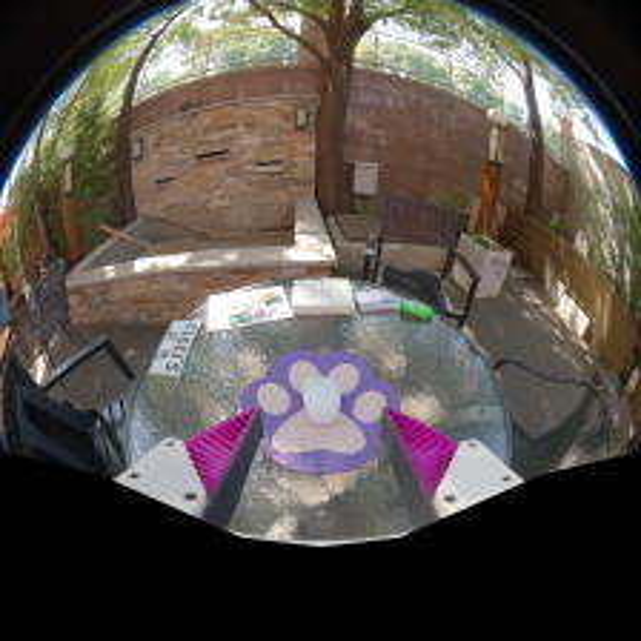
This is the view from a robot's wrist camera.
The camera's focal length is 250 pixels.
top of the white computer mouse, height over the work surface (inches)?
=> Approx. 1.8 inches
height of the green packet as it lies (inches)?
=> Approx. 0.9 inches
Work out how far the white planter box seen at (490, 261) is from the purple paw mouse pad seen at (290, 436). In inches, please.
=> Approx. 91.2 inches
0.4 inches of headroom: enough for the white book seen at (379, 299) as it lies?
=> Nope
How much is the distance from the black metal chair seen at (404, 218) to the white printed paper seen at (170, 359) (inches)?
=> Approx. 55.7 inches
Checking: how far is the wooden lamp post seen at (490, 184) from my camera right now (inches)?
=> Approx. 74.1 inches
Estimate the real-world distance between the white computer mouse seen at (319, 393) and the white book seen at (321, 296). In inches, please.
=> Approx. 11.9 inches
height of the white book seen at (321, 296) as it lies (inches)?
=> Approx. 1.2 inches
